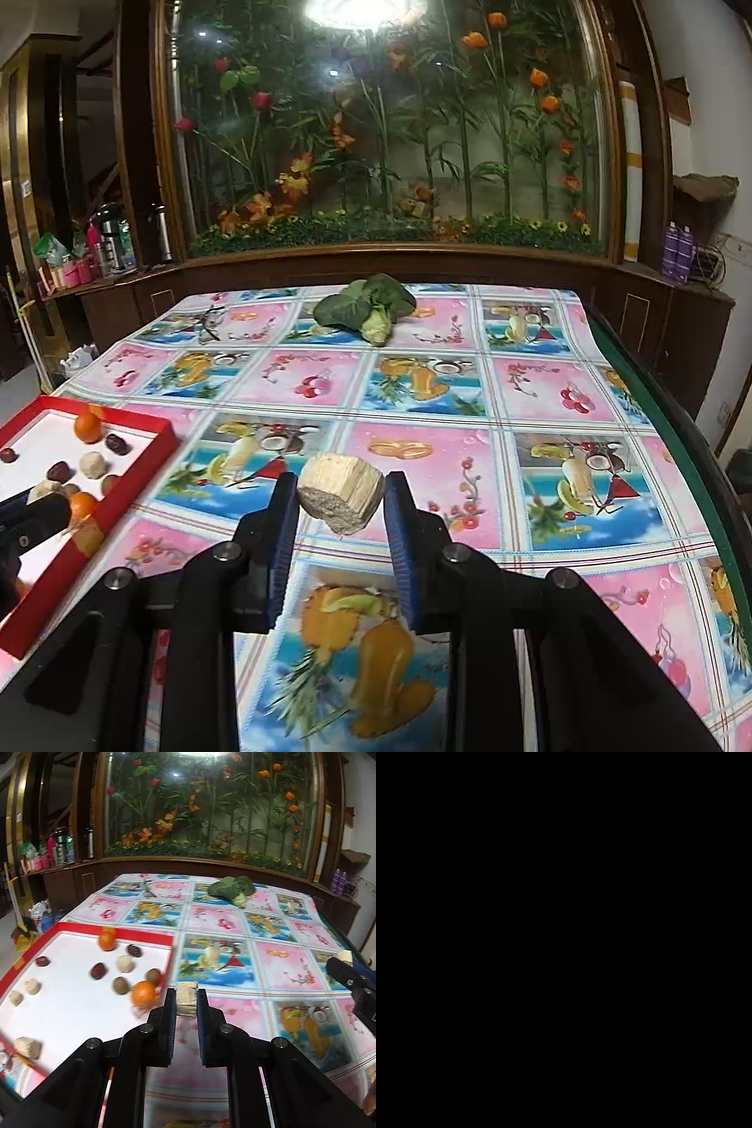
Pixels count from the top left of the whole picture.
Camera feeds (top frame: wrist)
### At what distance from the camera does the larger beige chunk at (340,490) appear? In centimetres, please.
I'd estimate 10.1 cm.

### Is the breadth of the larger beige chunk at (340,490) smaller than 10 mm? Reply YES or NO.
NO

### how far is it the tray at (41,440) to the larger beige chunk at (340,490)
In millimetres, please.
Straight line: 406 mm.

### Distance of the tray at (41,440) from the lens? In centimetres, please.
Close to 31.6 cm.

